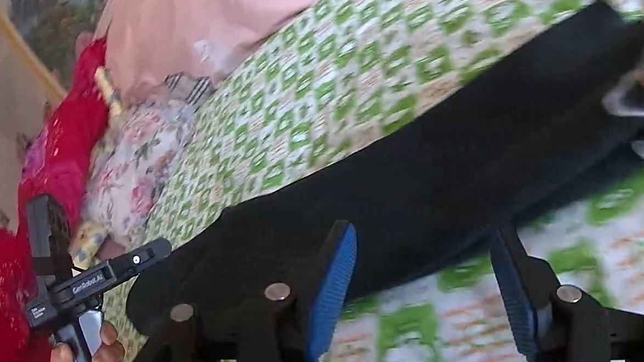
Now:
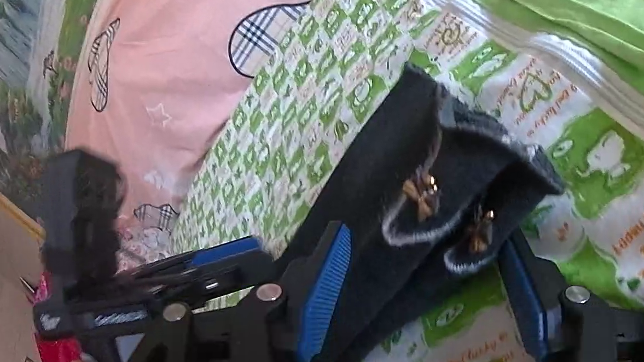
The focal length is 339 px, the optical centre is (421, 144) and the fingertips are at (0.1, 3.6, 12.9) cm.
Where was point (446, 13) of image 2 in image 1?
out of view
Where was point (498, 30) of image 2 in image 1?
out of view
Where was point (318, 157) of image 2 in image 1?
[434, 57]
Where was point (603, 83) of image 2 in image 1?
out of view
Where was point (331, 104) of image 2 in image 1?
[456, 15]
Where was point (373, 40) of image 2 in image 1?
out of view
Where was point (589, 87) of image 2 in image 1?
out of view
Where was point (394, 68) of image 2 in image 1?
[543, 2]
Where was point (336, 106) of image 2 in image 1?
[465, 18]
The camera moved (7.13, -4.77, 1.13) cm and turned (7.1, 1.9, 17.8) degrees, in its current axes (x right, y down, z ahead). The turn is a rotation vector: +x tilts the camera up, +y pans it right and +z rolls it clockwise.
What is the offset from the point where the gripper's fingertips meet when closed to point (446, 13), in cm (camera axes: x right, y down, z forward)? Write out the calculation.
In image 1: out of view, so can't triangulate
Estimated depth: about 20.8 cm
Right of the camera: about 1.6 cm
Down from the camera: about -8.5 cm
From the fingertips = (right, down, depth) - fingertips = (1.6, -8.5, 20.8) - (0.1, 3.6, 12.9) = (1.5, -12.1, 7.9) cm
Is that point where the fingertips would close? no
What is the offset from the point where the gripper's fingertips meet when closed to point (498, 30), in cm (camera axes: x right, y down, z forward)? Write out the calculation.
In image 1: out of view, so can't triangulate
Estimated depth: about 17.4 cm
Right of the camera: about 4.2 cm
Down from the camera: about -6.2 cm
From the fingertips = (right, down, depth) - fingertips = (4.2, -6.2, 17.4) - (0.1, 3.6, 12.9) = (4.1, -9.8, 4.5) cm
Is that point where the fingertips would close? no
